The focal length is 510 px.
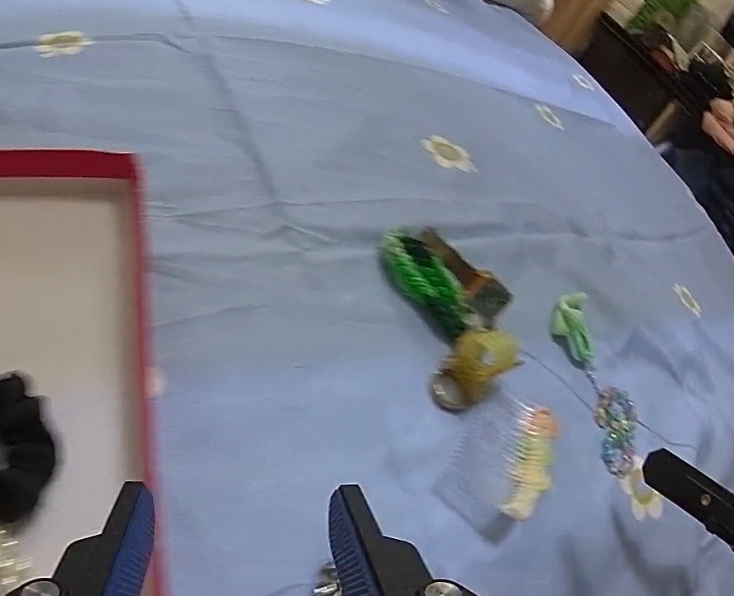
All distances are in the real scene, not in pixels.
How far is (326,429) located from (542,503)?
12.8cm

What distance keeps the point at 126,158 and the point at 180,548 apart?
19.2cm

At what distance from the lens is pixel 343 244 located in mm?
300

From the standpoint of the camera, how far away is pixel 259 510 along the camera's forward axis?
18.2 cm

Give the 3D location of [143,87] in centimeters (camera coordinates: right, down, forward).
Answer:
(-14.8, -15.6, 31.7)

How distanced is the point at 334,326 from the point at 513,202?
0.24m

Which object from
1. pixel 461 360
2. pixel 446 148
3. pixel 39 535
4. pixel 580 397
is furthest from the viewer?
pixel 446 148

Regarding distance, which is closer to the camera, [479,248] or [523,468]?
[523,468]

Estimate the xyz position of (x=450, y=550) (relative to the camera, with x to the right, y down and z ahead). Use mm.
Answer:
(42, 109, 207)

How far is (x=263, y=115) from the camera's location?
348mm

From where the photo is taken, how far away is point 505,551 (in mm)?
218

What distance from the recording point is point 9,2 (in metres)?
0.34

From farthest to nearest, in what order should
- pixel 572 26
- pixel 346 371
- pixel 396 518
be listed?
pixel 572 26 > pixel 346 371 > pixel 396 518

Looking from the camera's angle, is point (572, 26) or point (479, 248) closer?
point (479, 248)

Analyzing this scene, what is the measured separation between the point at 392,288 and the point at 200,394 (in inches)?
5.30

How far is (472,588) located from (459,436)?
7.7 cm

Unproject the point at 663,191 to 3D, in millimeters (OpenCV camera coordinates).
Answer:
(482, -180, 705)

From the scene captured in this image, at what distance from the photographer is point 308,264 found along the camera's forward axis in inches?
10.93

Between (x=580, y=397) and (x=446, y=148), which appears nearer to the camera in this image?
(x=580, y=397)

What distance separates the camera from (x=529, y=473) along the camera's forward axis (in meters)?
0.25

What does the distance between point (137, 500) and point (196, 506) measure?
84 millimetres

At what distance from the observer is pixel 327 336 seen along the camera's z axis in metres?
0.25

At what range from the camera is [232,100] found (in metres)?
0.34
